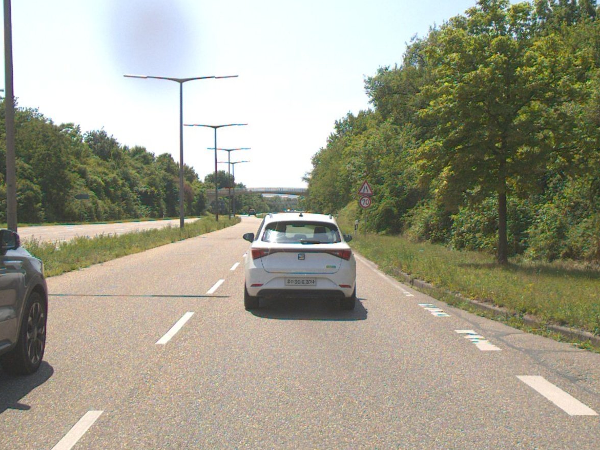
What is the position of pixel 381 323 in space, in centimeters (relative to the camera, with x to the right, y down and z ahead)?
(113, 130, 1156)

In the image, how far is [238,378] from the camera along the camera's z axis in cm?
766

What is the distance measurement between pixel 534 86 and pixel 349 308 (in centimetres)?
1039

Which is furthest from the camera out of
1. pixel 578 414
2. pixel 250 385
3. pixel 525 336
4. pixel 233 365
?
pixel 525 336

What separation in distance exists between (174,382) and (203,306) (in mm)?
6023

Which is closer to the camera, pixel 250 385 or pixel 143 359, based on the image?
pixel 250 385

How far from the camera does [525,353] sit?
9164 millimetres

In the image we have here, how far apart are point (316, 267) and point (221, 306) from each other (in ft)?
7.91

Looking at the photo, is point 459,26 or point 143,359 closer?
point 143,359

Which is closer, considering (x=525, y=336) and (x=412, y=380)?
(x=412, y=380)

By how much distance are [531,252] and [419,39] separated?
34443 millimetres

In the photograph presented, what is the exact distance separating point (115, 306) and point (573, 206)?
59.2 ft

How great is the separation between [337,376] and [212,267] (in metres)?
15.1

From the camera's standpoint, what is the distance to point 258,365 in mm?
8383

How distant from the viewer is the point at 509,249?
92.2ft

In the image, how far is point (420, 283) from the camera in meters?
17.0

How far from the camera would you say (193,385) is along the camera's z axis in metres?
7.29

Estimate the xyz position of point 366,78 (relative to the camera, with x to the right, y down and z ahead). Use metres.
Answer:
(4.75, -9.94, 58.58)

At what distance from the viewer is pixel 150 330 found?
10631 millimetres

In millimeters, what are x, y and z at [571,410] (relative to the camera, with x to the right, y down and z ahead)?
(2106, 1370, 6458)

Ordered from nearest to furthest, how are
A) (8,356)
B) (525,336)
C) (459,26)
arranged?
1. (8,356)
2. (525,336)
3. (459,26)

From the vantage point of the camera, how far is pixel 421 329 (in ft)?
36.4

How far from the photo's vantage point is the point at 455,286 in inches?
580
